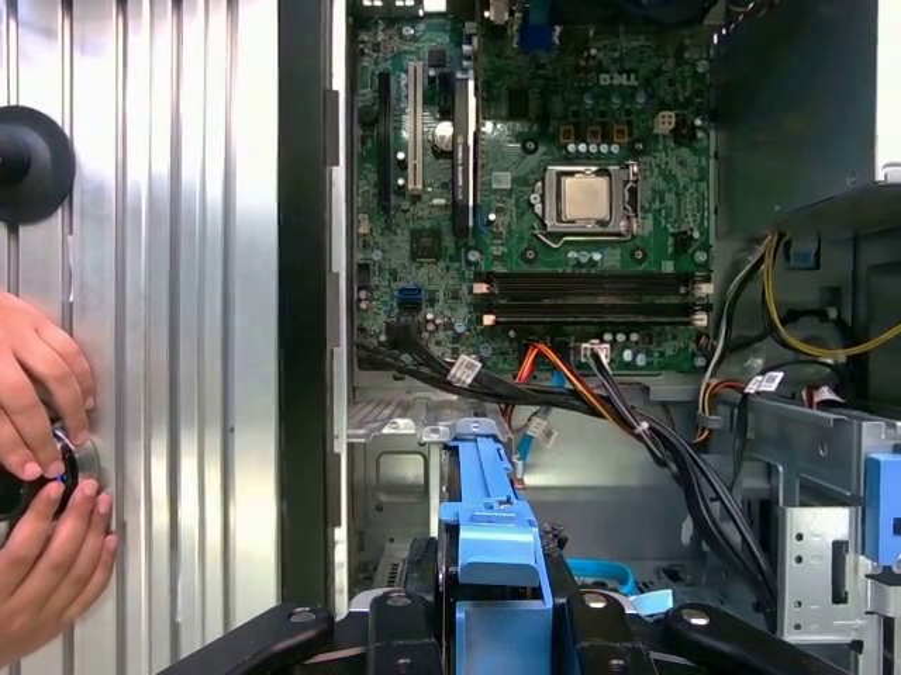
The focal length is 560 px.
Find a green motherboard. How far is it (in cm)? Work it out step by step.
Location: (614, 99)
Edges: (356, 194), (710, 198)
Size in pixels = sqrt((710 - 356)^2 + (198 - 194)^2) = 354 px
Physical size: about 24.4 cm
Distance = focal length * physical size / size in pixels = 560 * 24.4 / 354 = 38.6 cm
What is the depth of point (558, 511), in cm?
40.6
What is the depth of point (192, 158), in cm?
40.1
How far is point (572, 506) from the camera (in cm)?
40.6
